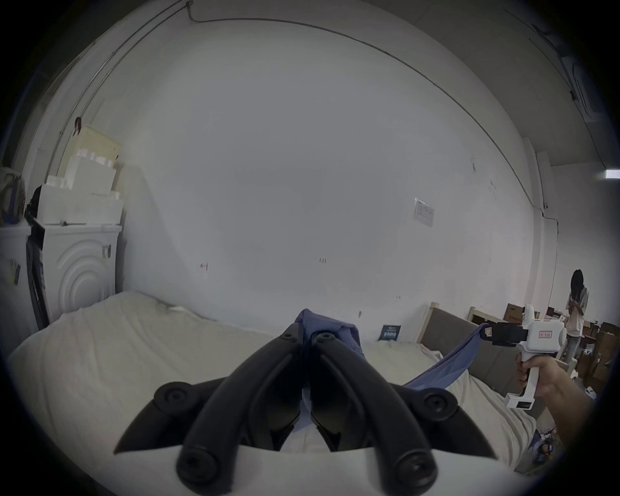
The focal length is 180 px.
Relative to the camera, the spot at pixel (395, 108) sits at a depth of 1083 millimeters.
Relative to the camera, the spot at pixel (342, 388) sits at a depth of 59 millimeters.
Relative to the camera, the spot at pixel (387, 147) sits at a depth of 1080 millimeters.
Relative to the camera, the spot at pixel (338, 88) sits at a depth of 985 millimeters.
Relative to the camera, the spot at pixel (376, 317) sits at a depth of 1129 millimeters.
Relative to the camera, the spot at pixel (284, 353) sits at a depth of 76 millimeters.
